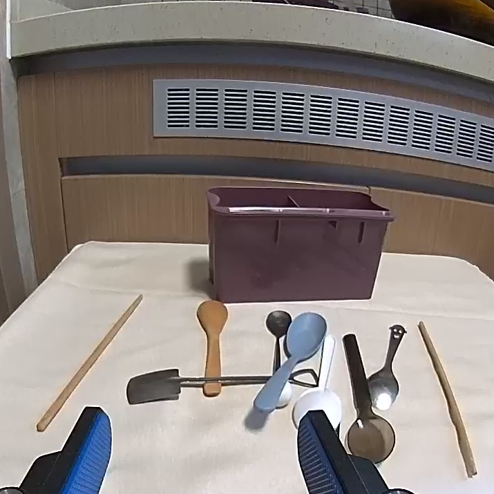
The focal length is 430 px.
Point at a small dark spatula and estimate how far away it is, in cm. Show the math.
Location: (164, 383)
Endpoints: (127, 389), (247, 375)
Size in pixels = sqrt((247 - 127)^2 + (389 - 375)^2) = 121 px
True size: about 9.4 cm
Depth = focal length * true size / size in pixels = 430 * 9.4 / 121 = 33.4 cm
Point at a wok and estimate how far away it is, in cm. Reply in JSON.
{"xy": [451, 6], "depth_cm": 52.8}
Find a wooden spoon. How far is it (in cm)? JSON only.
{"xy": [213, 311], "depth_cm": 41.4}
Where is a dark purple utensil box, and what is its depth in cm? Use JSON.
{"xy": [275, 243], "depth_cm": 40.6}
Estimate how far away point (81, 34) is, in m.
0.452
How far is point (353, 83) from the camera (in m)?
0.478
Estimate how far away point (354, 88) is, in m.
0.480
